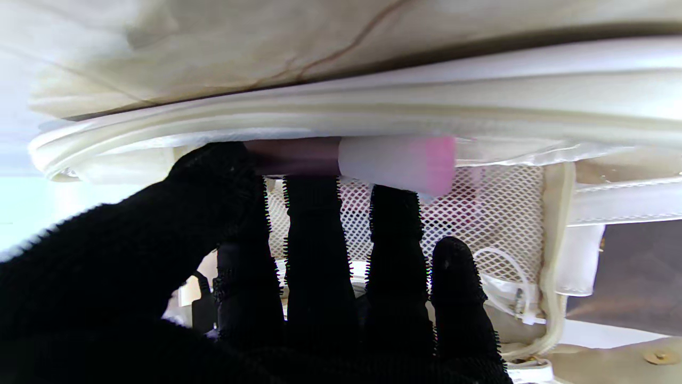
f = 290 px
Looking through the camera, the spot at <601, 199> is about 5.9 inches away.
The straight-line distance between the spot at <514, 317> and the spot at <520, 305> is 0.3 inches.
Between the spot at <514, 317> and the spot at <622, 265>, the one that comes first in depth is the spot at <514, 317>.
